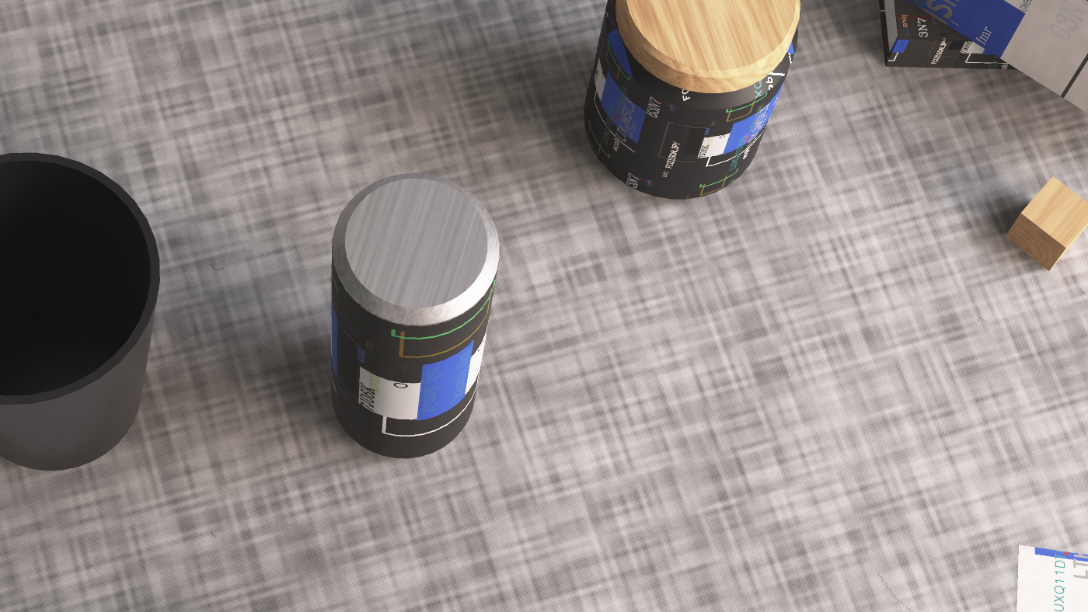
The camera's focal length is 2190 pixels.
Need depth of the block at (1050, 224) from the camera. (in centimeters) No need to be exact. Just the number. 84
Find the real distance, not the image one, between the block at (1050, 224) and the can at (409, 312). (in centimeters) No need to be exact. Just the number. 29
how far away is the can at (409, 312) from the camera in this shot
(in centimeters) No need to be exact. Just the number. 68
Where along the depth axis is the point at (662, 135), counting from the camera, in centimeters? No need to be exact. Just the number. 80
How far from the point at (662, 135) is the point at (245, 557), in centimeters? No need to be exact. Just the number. 21
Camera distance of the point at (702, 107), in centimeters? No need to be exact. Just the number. 78
